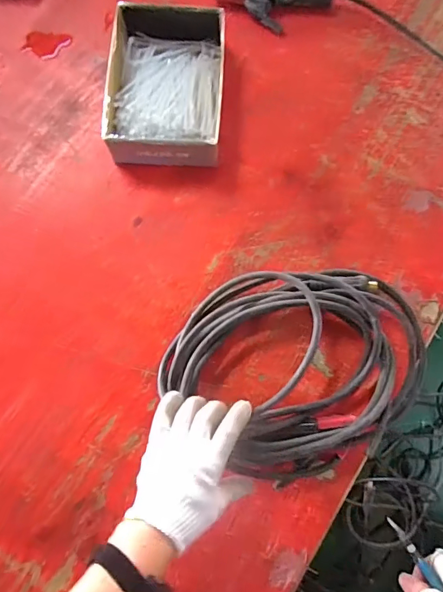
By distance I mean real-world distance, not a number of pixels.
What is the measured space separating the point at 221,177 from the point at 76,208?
0.781ft

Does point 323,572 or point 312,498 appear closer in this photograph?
point 312,498

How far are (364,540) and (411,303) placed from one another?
0.947 metres

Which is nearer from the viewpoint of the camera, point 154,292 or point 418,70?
point 154,292

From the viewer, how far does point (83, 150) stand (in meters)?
0.698

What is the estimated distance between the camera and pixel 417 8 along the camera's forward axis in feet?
2.418

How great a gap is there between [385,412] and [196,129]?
0.506 meters

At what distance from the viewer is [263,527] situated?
57.8cm

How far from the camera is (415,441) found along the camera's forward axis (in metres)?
1.344

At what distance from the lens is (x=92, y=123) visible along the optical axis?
704 mm

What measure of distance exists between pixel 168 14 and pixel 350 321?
0.584 m

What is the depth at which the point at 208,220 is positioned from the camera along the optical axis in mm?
663

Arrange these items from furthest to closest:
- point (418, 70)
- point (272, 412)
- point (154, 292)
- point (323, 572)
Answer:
point (323, 572) > point (418, 70) > point (154, 292) > point (272, 412)

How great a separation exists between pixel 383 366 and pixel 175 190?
1.357ft

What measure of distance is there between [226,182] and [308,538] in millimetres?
536

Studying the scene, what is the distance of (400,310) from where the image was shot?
0.612 m

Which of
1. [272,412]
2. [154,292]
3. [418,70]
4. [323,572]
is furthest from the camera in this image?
[323,572]

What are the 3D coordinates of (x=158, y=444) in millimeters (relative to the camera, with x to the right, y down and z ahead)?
(-74, 177, 503)

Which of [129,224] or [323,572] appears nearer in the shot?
[129,224]

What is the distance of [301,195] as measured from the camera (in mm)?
670

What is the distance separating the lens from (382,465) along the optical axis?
1.323 meters

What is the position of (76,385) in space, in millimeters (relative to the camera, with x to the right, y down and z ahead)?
(-212, 130, 616)

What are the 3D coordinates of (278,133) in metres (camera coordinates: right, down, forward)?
(0.093, -0.268, 0.684)
